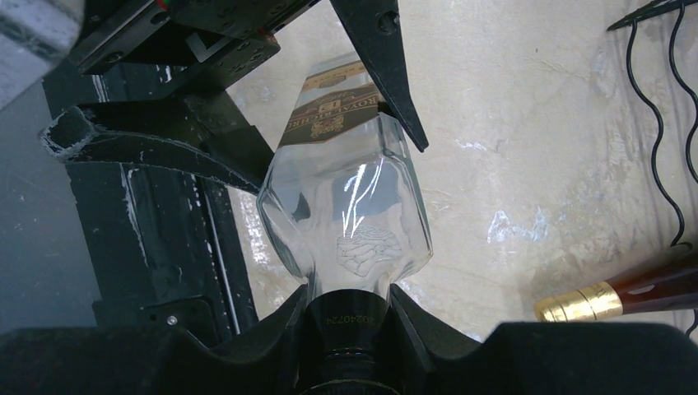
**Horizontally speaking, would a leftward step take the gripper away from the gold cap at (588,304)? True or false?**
True

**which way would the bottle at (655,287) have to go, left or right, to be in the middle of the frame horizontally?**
Left

